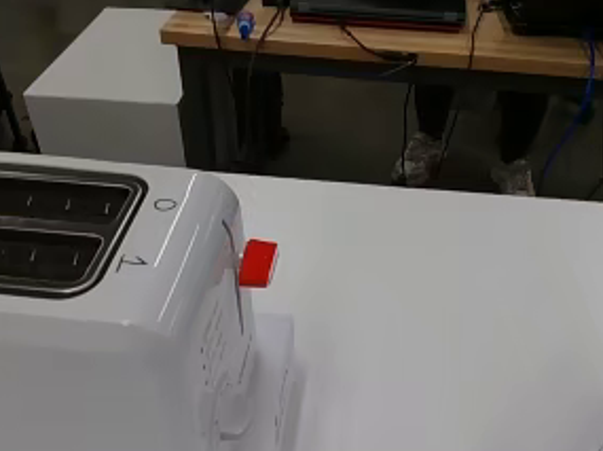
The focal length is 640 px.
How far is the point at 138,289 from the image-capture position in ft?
1.082

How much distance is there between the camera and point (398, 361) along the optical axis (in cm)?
59.4

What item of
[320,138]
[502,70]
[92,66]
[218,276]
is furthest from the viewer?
[320,138]

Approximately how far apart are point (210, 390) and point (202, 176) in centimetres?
13.1

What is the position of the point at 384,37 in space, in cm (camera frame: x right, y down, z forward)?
(14.0, -32.2, 110.2)

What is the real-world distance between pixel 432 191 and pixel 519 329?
0.722ft

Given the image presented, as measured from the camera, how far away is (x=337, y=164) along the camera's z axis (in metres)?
2.068

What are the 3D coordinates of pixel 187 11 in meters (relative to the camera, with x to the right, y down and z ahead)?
(-0.210, -0.394, 1.187)

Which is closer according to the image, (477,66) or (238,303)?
(238,303)

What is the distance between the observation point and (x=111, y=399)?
1.106ft

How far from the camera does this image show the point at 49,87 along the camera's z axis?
1470 mm

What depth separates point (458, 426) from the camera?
54.3 cm

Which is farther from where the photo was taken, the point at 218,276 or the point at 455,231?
the point at 455,231

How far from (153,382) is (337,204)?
46.5cm

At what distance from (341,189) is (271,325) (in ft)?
0.933

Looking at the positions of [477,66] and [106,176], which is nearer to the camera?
[106,176]

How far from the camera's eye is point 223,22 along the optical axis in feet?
3.757

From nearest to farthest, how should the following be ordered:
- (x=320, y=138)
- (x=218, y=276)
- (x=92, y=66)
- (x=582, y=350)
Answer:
(x=218, y=276), (x=582, y=350), (x=92, y=66), (x=320, y=138)

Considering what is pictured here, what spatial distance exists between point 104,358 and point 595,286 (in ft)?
1.717

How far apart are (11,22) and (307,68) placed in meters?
2.230

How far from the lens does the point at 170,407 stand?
34.0cm

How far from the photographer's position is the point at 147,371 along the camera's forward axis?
325 mm

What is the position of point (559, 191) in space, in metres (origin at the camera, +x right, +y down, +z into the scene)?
(0.782, -0.103, 1.974)
